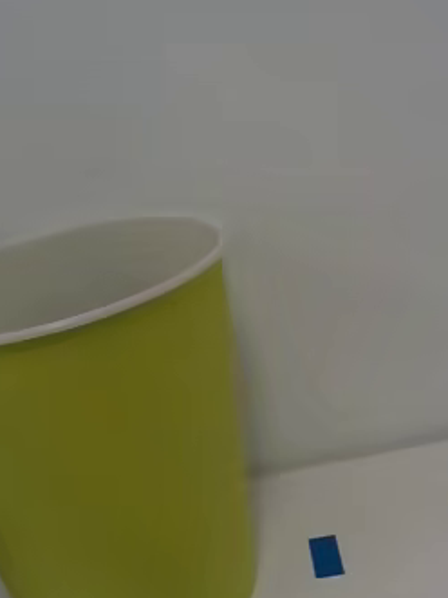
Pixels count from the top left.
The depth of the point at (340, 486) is 539 millimetres.
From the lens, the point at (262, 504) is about 536 millimetres away.
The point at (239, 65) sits 456 millimetres from the camera.
